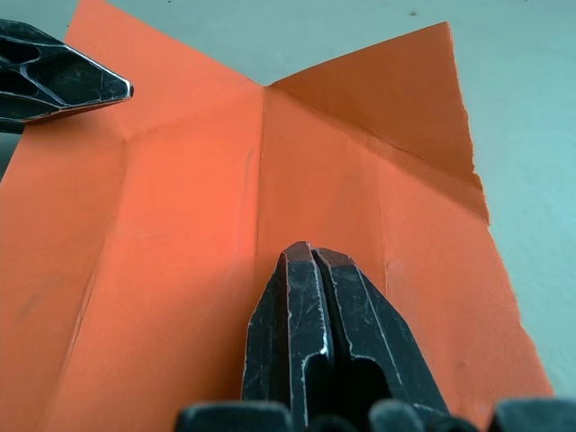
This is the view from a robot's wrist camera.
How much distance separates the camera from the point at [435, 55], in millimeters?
128 millimeters.
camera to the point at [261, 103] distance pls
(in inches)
5.9 inches.
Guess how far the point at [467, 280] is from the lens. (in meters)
0.097 meters.
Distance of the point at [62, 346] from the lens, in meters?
0.084 meters.
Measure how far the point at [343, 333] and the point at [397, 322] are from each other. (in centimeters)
1.2 centimeters.
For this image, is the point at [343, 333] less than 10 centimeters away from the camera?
Yes.
